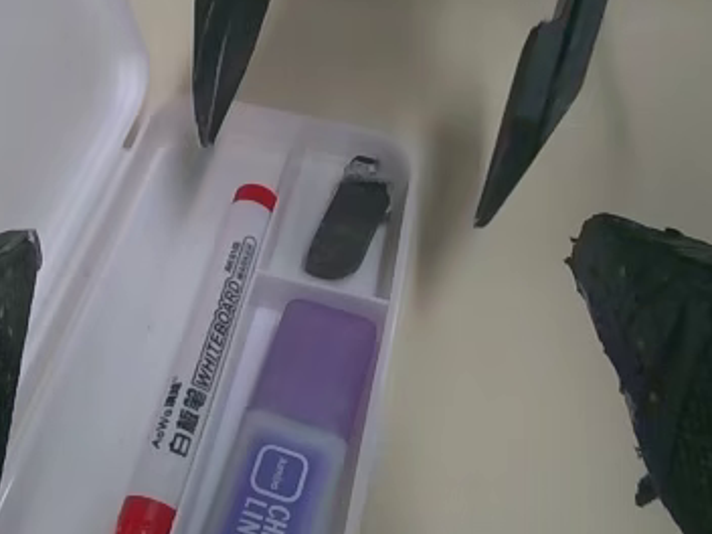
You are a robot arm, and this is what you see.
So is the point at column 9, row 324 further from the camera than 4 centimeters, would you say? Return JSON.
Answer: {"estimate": true}
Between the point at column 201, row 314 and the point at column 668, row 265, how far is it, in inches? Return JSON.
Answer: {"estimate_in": 6.0}
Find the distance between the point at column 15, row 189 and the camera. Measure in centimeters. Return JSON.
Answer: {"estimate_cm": 20.1}
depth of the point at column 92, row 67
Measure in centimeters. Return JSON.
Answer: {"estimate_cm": 23.0}
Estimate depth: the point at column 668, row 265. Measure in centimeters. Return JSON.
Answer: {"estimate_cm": 8.7}
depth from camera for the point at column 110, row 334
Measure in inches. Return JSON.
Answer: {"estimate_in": 8.4}
